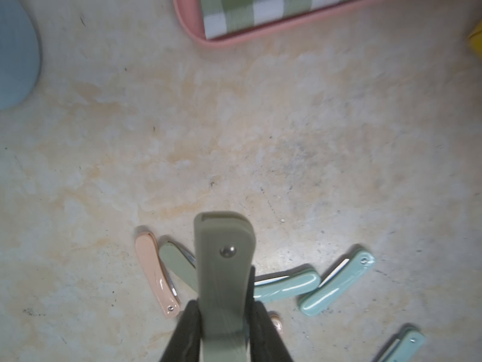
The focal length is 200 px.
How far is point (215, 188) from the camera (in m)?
0.21
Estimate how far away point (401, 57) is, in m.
0.18
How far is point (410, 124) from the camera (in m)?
0.20
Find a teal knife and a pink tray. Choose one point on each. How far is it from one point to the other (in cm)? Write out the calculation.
Teal knife: pixel (353, 267), depth ≈ 21.6 cm
Pink tray: pixel (189, 11), depth ≈ 17.5 cm
Difference across the image ≈ 27.8 cm
Depth difference = 21.6 - 17.5 = 4.1 cm
Total distance = √(difference across the image² + depth difference²) = √(27.8² + 4.1²) = 28.1 cm
